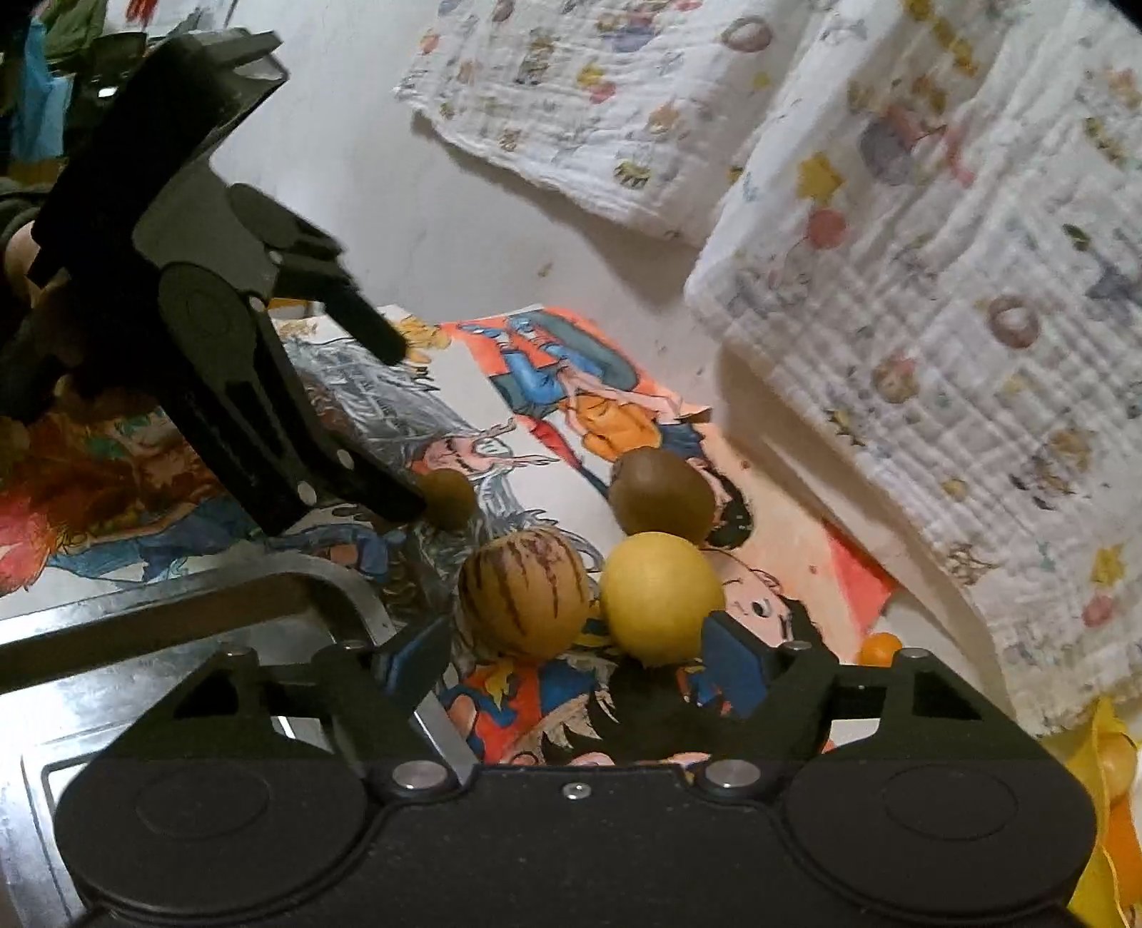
- Suppose the image were accidentally flipped left-to-right. On which side of centre would the printed cloth @ (921, 255) then be, left or right?
A. left B. right
- A
- If this scene were split into depth-ordered layers for compositing, would the layer for the striped melon-like fruit @ (525, 591) sit above the layer for the brown fruit @ (656, 491)?
A. no B. yes
- B
